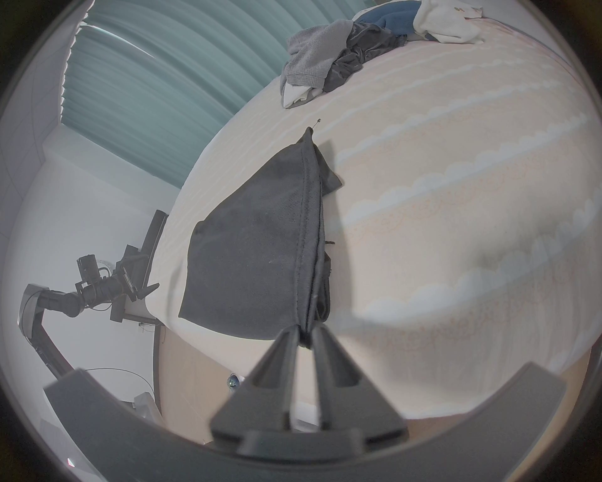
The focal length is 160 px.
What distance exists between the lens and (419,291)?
0.080m

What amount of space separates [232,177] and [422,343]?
1.373 ft

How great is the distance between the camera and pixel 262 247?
0.152 metres

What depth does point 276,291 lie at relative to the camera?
127 mm

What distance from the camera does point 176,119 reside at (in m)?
1.204

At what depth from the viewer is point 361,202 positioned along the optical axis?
0.128 metres

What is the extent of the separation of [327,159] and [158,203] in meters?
2.800

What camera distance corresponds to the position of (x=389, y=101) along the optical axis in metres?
0.146

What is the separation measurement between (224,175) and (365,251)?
0.428 m

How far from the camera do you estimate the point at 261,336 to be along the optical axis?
127mm

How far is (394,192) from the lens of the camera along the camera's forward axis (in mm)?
113

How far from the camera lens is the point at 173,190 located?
211.4cm

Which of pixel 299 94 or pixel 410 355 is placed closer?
pixel 410 355

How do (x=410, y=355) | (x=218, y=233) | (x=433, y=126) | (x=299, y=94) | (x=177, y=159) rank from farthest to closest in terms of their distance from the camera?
(x=177, y=159) > (x=299, y=94) > (x=218, y=233) > (x=433, y=126) > (x=410, y=355)

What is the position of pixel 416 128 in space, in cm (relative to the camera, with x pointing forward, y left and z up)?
(11.6, -11.2, 10.9)

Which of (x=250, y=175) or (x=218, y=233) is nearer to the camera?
(x=218, y=233)

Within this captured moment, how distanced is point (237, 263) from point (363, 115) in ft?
0.771

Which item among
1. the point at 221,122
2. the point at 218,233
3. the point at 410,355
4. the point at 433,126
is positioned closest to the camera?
the point at 410,355

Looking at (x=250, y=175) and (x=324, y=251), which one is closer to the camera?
(x=324, y=251)

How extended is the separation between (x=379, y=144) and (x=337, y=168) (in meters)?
0.050

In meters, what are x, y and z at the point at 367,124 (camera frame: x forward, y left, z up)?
(0.156, -0.078, 0.136)

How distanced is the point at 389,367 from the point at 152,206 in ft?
9.490

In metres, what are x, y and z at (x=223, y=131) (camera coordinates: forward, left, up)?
(0.938, 0.540, 0.763)
